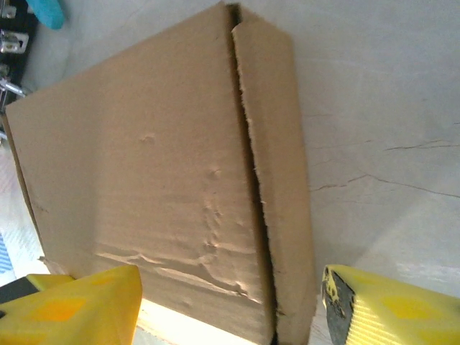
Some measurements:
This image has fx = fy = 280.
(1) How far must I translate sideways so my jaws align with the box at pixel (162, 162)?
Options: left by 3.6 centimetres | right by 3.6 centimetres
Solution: left by 3.6 centimetres
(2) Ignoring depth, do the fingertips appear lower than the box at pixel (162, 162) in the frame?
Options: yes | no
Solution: yes
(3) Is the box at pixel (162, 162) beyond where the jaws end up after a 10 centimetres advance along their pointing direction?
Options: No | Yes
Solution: No
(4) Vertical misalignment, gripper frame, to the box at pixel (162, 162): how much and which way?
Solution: up by 1.2 centimetres
